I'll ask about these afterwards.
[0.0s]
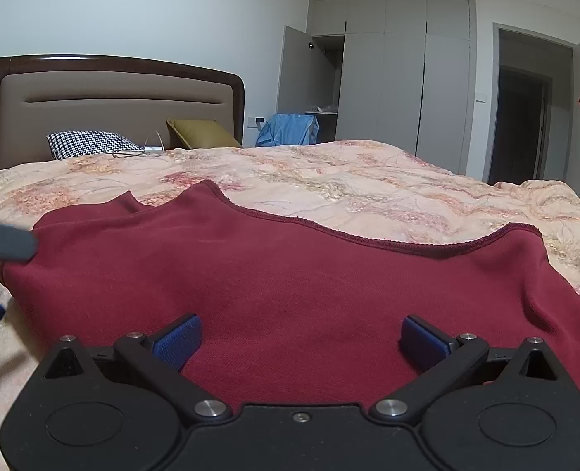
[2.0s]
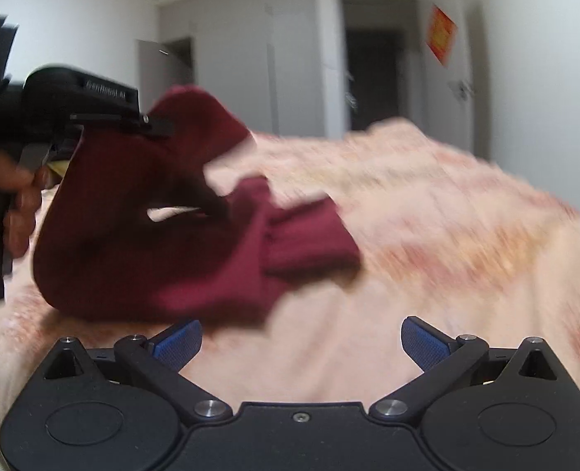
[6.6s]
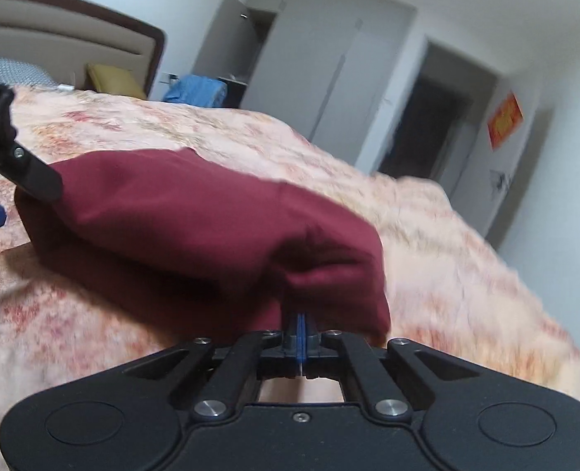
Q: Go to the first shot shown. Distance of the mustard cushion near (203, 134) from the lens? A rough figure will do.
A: 1.7 metres
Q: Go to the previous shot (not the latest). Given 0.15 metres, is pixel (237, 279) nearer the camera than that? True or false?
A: false
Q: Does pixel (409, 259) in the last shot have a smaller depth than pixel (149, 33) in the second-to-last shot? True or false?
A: true
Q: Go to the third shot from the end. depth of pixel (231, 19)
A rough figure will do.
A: 2.1 metres
